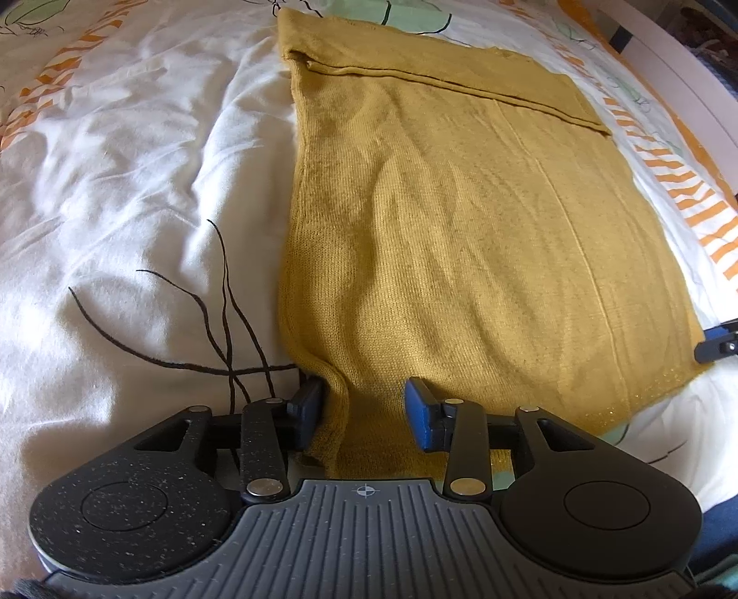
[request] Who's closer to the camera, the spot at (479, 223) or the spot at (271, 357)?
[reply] The spot at (271, 357).
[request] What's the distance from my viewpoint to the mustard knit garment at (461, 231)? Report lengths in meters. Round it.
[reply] Around 0.19 m.
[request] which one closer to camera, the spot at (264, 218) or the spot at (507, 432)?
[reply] The spot at (507, 432).
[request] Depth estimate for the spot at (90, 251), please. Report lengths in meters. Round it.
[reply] Around 0.11 m.
